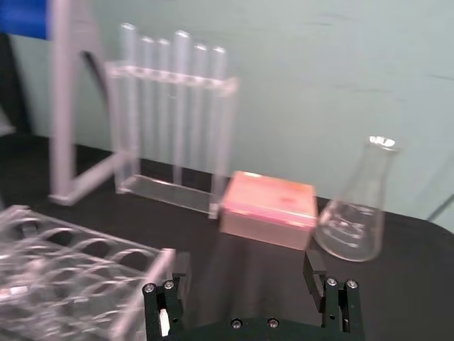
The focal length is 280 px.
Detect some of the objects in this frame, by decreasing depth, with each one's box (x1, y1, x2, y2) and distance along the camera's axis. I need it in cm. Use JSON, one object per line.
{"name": "glass Erlenmeyer flask", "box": [314, 136, 397, 261], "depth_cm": 34.5}
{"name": "pink lidded box", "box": [221, 171, 317, 250], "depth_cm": 34.3}
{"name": "clear test tube rack", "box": [106, 24, 238, 218], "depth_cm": 33.1}
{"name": "white plastic stand", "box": [48, 0, 121, 205], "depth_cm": 32.7}
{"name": "glass test tube", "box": [121, 23, 140, 175], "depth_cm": 32.7}
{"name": "glass test tube", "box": [173, 31, 190, 185], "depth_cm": 31.1}

